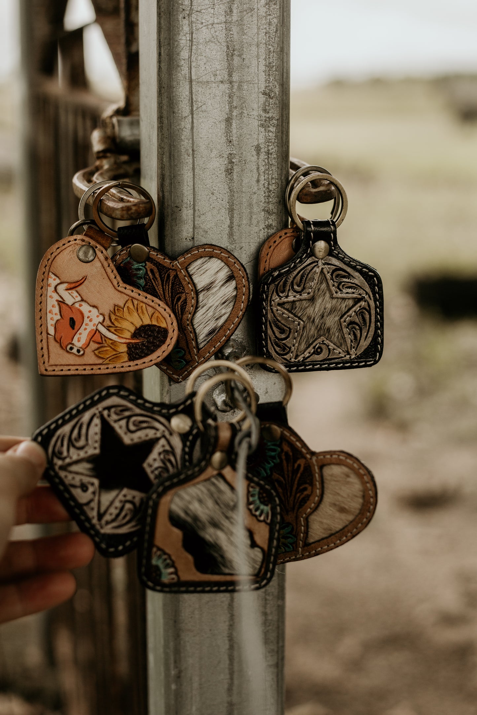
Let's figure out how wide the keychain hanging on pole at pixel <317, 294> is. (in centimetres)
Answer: Approximately 6.1cm
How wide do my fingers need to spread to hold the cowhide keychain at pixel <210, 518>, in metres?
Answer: Approximately 0.058m
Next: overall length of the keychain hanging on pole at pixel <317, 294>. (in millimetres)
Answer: Approximately 99mm
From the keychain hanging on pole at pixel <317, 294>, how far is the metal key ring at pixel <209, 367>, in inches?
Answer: Approximately 3.4in
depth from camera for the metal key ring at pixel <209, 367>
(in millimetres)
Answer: Approximately 438mm
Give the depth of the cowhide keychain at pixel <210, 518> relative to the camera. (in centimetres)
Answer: Approximately 43.7cm
